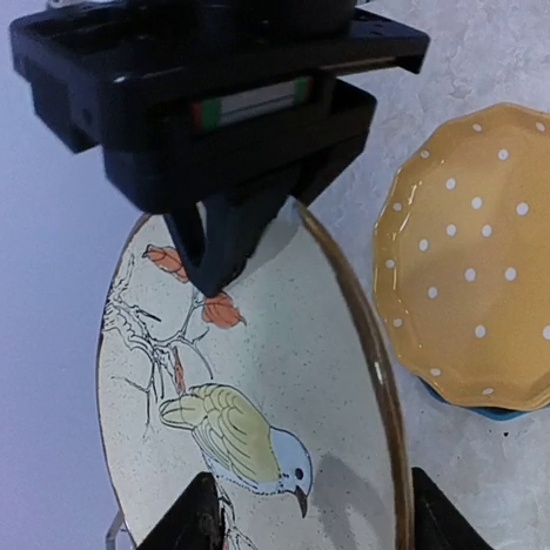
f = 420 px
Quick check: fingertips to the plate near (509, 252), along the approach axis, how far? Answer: 15.8 centimetres along the approach axis.
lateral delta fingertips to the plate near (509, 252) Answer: 12.8 centimetres to the right or so.
